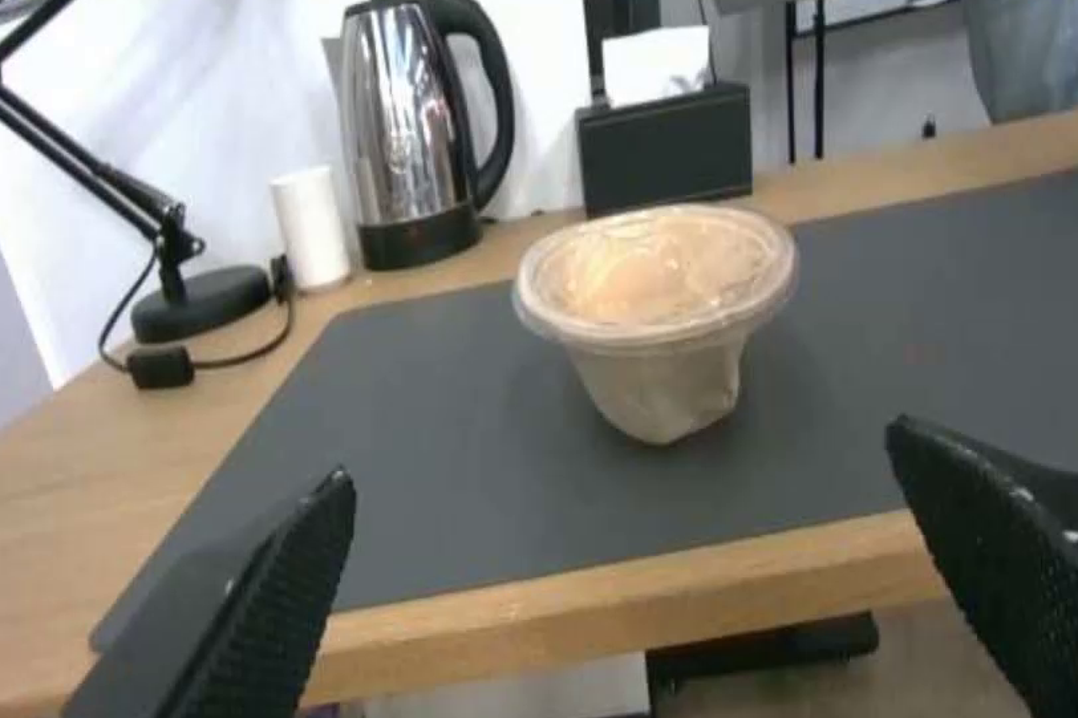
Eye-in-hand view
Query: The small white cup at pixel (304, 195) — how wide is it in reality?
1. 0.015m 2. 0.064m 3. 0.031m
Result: 2
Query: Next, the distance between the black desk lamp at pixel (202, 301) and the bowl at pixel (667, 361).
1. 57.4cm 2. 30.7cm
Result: 1
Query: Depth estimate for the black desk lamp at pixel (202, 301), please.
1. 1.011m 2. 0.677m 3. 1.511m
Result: 2
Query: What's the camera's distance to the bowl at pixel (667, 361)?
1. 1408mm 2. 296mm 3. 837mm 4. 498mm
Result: 2
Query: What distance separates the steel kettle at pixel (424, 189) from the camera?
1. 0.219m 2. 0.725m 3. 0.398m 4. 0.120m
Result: 2
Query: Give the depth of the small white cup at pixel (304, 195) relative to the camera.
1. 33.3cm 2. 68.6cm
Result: 2
